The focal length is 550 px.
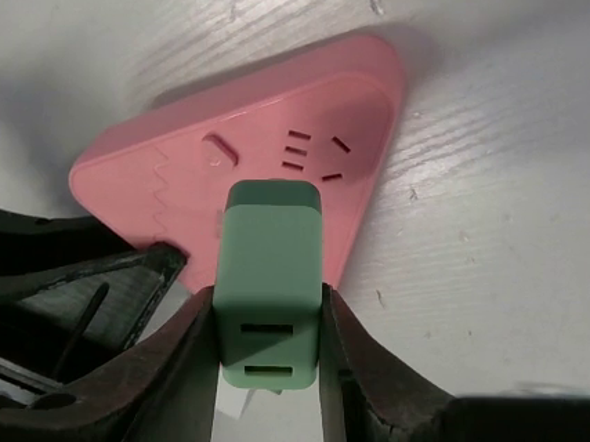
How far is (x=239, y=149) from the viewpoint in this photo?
0.636 feet

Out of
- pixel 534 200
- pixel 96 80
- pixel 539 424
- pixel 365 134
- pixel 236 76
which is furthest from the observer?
pixel 96 80

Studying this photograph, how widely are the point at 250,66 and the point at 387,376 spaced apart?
159 millimetres

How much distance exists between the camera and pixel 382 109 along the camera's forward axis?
0.170m

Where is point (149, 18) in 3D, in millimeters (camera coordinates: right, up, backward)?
(-59, 82, -221)

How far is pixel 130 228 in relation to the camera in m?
0.229

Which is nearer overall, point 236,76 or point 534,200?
point 534,200

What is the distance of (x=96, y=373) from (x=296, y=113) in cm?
11.4

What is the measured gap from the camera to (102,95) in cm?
25.4

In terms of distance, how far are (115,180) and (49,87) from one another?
8.7 centimetres

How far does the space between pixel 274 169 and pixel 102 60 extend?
0.347 feet

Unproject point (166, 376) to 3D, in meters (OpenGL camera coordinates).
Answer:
(-0.021, -0.025, -0.088)

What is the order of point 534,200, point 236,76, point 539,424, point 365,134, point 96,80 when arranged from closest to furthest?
point 539,424
point 365,134
point 534,200
point 236,76
point 96,80

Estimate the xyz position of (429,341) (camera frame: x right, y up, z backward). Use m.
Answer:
(0.065, -0.059, -0.263)

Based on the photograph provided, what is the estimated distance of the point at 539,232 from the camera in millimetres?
208

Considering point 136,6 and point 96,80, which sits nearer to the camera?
point 136,6

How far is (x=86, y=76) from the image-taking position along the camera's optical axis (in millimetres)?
251

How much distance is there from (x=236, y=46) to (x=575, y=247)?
0.496 ft

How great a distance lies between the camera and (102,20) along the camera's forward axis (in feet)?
0.755

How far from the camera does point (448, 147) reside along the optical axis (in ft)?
0.663

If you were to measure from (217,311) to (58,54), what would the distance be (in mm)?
185

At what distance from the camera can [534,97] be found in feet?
0.593

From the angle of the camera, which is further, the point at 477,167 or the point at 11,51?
the point at 11,51
